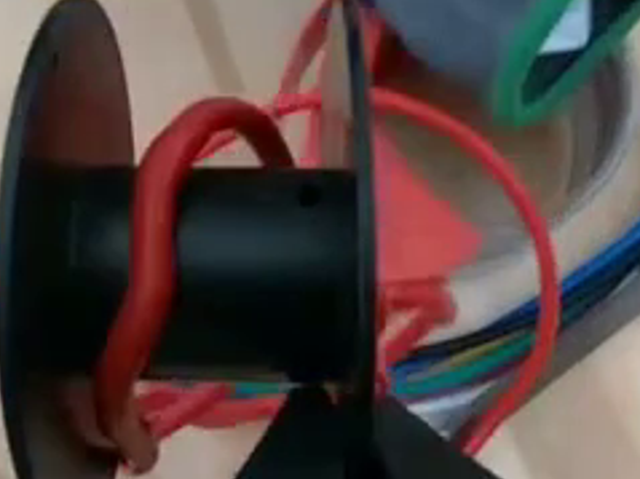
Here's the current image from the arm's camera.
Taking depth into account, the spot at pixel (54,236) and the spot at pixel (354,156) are 0.038 m apart.
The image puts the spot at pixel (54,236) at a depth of 0.106 m.
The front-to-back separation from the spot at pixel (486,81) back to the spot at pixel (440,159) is 0.072 m.
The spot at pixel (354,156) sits 0.103 m from the camera.
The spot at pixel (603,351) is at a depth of 0.278 m.
